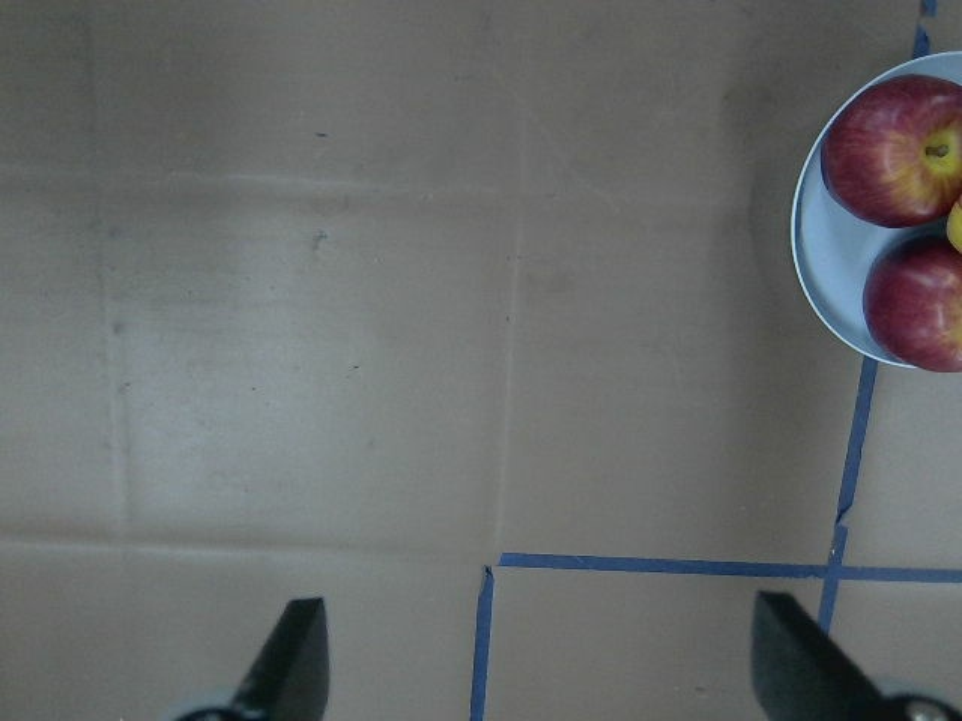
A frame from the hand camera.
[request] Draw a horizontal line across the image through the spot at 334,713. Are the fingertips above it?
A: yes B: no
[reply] A
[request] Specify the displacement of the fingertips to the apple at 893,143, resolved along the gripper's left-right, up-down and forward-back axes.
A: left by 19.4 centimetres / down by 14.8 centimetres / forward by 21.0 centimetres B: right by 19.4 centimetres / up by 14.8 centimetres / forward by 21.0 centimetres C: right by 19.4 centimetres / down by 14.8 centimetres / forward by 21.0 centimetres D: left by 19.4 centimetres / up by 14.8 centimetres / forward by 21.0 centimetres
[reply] B
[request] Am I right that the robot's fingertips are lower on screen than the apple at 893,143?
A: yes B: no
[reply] A
